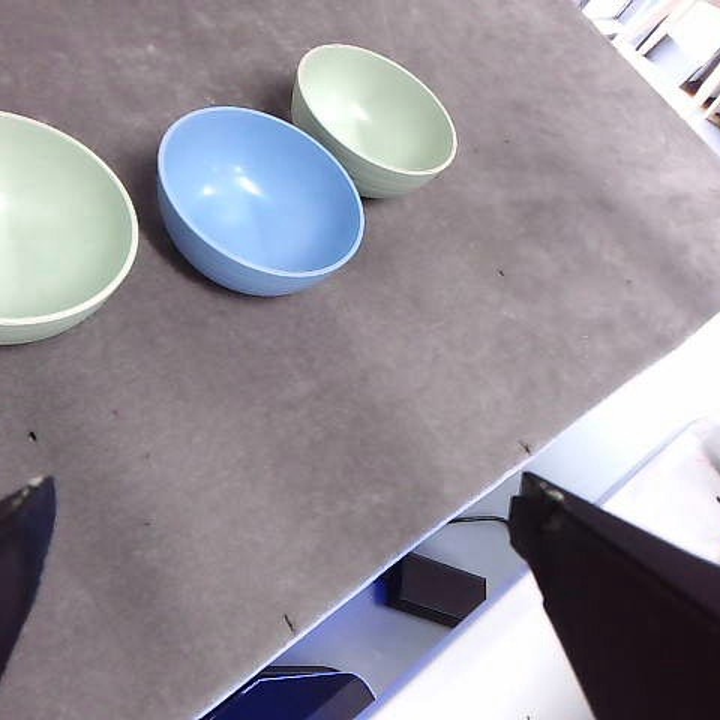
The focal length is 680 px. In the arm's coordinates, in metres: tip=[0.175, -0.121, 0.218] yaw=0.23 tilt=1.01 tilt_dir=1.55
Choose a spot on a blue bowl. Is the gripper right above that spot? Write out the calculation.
Blue bowl: pixel (258, 200)
Where the gripper would land: (109, 687)
Error right in the image ≈ 0.057 m
Error up in the image ≈ 0.312 m
Image right, in the arm's axes = (cos(yaw), sin(yaw)) = (cos(0.23), sin(0.23)) = (0.974, 0.228)
Image up, in the arm's axes = (-sin(yaw), cos(yaw)) = (-0.228, 0.974)
Move = error right × image right + error up × image up = 0.057 × (0.974, 0.228) + 0.312 × (-0.228, 0.974) = (-0.016, 0.317) m
Target = tip + move = (0.175, -0.121) + (-0.016, 0.317) = (0.159, 0.196) m
Length of the move = √((-0.016)² + 0.317²) = 0.317 m
Lined up (within 0.02 m)? 0.317 ≥ 0.02, so no
